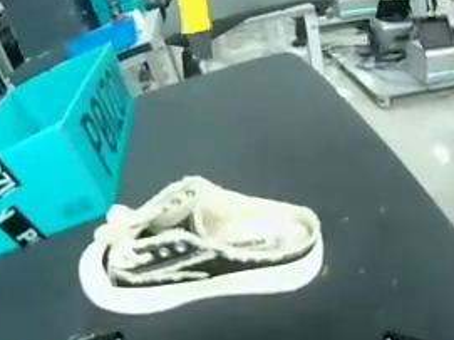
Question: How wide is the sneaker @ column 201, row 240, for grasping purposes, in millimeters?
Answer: 119

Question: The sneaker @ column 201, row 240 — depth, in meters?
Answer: 0.290

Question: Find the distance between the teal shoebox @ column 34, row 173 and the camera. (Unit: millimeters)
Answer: 407

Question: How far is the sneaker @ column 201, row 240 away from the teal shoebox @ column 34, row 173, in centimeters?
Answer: 28.6

